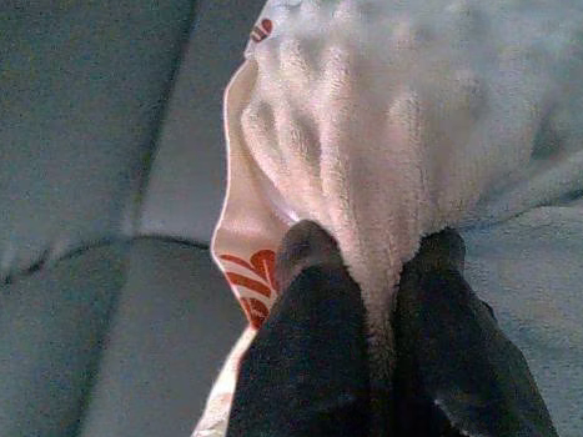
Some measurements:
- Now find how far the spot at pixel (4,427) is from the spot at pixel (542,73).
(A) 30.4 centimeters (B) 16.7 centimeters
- A
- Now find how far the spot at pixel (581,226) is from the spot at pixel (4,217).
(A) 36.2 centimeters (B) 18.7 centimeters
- A
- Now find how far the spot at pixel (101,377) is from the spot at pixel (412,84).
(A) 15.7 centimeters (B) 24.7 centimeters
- B
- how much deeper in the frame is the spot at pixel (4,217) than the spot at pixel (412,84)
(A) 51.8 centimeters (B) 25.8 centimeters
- B
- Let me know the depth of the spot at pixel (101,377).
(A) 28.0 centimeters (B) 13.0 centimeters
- A
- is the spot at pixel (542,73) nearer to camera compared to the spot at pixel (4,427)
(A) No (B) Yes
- B
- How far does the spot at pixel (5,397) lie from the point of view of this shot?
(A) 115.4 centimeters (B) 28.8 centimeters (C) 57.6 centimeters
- B
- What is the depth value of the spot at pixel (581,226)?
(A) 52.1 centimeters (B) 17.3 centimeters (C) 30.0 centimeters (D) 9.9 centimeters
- D
